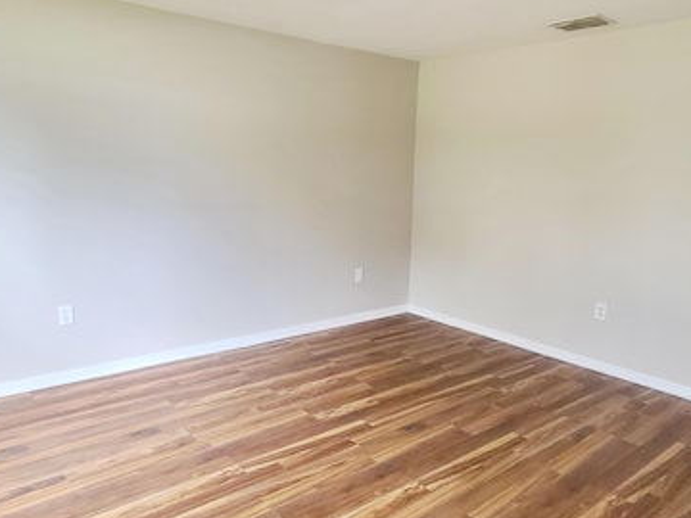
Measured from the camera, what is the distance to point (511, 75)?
3868mm

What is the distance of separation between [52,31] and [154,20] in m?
0.54

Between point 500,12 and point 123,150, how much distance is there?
214 centimetres

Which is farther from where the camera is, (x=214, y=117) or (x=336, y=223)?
(x=336, y=223)

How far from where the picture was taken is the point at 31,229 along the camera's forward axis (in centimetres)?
289

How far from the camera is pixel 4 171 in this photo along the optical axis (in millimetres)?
2773

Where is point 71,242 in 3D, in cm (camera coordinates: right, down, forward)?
(-146, -9, 303)

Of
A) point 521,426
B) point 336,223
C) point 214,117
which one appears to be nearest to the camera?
point 521,426

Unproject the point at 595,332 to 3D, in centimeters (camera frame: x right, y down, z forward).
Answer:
(158, 47, 359)

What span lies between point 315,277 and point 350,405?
1.38 m

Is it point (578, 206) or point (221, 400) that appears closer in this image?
point (221, 400)

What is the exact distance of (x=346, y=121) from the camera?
4.11 meters

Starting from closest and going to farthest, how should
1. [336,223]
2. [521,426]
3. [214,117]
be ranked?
[521,426]
[214,117]
[336,223]

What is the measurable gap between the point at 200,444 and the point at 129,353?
3.58 ft

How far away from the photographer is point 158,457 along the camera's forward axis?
238 cm

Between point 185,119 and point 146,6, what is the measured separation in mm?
619

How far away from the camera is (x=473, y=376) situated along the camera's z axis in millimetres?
3406

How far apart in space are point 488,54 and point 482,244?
1.34m

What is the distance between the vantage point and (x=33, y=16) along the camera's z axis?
276cm

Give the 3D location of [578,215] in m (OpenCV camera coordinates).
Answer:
(1.47, -0.27, 3.60)

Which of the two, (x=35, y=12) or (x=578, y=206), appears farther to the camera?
(x=578, y=206)

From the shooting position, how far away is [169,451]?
95.4 inches

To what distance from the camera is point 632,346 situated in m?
3.41
